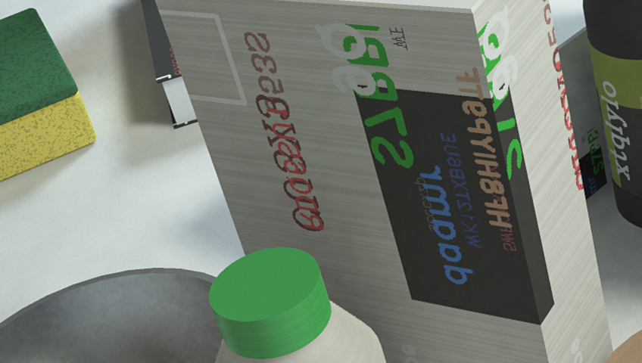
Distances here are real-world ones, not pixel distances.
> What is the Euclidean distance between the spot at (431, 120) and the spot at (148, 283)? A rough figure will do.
~0.17 meters
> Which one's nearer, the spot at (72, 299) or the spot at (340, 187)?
The spot at (340, 187)
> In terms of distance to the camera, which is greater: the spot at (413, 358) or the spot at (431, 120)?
The spot at (413, 358)
